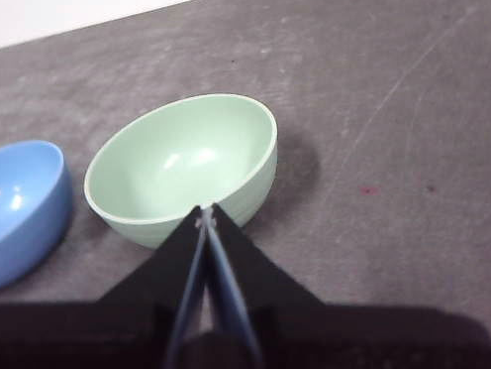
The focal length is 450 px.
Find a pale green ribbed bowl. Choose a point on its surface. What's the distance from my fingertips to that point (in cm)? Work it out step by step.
Where the fingertips would meet: pixel (206, 216), depth ≈ 13.4 cm
Pale green ribbed bowl: pixel (184, 167), depth ≈ 35.9 cm
Ahead = object depth − fingertip depth = 35.9 − 13.4 = 22.5 cm
Right of the fingertips ≈ -1.8 cm
Down from the fingertips ≈ 0.4 cm
Total distance = √(ahead² + right² + down²) = √(22.5² + (-1.8)² + 0.4²) = 22.6 cm
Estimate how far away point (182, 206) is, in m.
0.329
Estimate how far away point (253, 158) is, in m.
0.327
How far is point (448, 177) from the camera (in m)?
0.281
